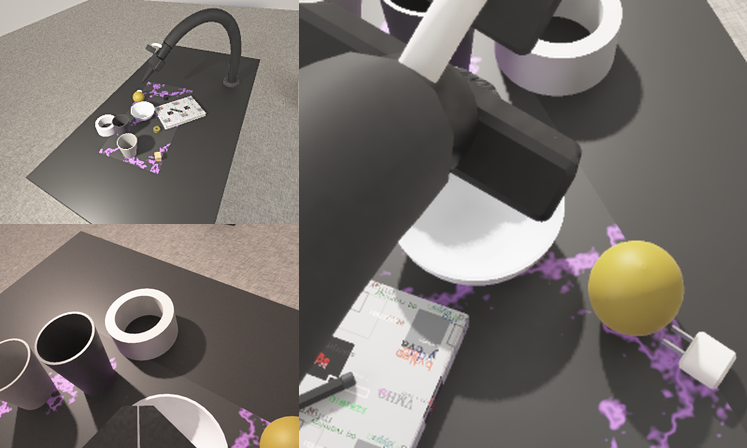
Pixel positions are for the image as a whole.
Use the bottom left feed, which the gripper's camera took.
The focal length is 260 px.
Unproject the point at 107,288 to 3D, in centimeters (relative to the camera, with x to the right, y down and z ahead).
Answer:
(-8.5, -9.6, 52.6)

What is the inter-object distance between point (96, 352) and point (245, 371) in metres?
0.20

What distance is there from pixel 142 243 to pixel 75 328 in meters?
1.58

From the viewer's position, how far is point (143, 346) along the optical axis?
377mm

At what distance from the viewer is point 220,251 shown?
158.3cm

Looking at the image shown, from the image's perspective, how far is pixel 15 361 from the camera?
0.40 metres

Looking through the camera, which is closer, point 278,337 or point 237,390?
point 237,390

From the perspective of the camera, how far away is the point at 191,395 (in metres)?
0.36

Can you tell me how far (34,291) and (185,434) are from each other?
448 mm

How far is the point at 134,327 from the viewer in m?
0.45

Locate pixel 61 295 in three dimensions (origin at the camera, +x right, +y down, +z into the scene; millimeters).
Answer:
(-186, -86, 546)

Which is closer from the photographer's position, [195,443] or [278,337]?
[195,443]

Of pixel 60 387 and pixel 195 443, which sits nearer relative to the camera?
pixel 195 443

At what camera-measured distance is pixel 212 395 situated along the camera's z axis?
1.152 ft

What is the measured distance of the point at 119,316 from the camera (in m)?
0.42

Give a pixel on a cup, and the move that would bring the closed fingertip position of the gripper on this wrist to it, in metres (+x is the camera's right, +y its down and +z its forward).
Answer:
(69, 343), offset (-0.107, -0.028, 0.228)

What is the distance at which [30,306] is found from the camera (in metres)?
0.55

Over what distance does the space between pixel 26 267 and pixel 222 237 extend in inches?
56.10
